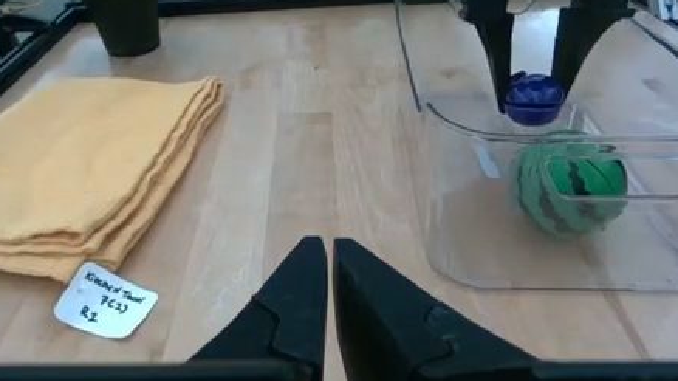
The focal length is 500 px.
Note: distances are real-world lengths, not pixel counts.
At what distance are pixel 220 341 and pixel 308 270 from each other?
0.087 ft

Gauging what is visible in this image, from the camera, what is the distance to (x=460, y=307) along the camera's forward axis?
0.280m

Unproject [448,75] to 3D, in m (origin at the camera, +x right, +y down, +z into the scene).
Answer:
(0.104, -0.112, 0.495)

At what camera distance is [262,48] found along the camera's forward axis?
55.6 centimetres

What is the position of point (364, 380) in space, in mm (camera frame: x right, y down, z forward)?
(4, 31, 82)

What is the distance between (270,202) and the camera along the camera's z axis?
0.349m

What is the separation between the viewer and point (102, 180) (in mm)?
337

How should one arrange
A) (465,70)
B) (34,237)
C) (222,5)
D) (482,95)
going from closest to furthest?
(34,237)
(482,95)
(465,70)
(222,5)

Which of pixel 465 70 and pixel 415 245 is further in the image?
pixel 465 70

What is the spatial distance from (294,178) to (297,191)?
15 mm

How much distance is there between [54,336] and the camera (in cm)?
26.1

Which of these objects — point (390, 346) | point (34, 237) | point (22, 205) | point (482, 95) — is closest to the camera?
point (390, 346)

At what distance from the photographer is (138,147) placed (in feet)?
1.211

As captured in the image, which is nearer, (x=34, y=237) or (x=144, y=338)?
(x=144, y=338)

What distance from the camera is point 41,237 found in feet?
0.941

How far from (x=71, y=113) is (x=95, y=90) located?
44 mm

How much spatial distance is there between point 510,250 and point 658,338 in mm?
80

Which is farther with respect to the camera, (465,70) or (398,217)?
(465,70)

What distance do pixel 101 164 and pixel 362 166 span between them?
195 millimetres

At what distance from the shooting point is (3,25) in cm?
56.4

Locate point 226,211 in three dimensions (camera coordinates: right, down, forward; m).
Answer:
(-0.078, 0.014, 0.342)

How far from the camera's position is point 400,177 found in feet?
1.215

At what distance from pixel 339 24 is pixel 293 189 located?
0.322m
